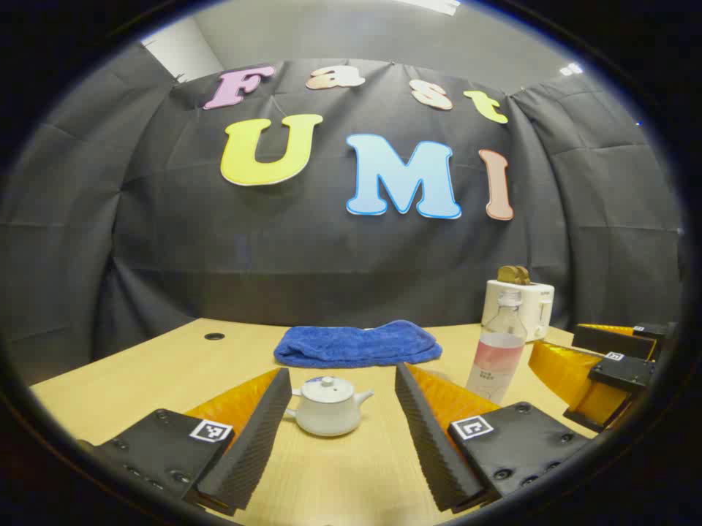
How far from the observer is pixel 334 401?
0.217 metres

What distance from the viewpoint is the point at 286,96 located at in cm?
68.5

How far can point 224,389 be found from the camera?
0.963 feet

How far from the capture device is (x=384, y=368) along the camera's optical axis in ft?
1.398

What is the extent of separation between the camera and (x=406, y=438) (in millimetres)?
206

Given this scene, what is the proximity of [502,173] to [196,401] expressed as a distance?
47.00 inches

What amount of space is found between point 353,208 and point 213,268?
0.490m

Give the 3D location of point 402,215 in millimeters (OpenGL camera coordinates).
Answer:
(163, 172, -712)

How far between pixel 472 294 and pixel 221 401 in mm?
805

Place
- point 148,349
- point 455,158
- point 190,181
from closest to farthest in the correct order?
point 148,349, point 190,181, point 455,158

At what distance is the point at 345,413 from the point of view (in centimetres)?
21.9

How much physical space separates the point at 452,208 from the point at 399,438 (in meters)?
0.741

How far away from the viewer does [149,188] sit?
0.577 m

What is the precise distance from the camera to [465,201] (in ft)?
2.388

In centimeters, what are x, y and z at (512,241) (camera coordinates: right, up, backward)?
(62.7, 10.0, -74.5)

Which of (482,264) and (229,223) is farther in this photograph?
(482,264)

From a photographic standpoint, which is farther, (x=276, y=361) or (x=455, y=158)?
(x=455, y=158)

